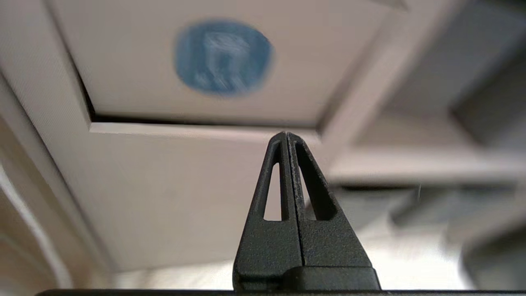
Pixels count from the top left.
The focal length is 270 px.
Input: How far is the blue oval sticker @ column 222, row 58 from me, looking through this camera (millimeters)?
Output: 273 mm
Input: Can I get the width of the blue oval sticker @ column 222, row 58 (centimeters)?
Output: 9.7 cm
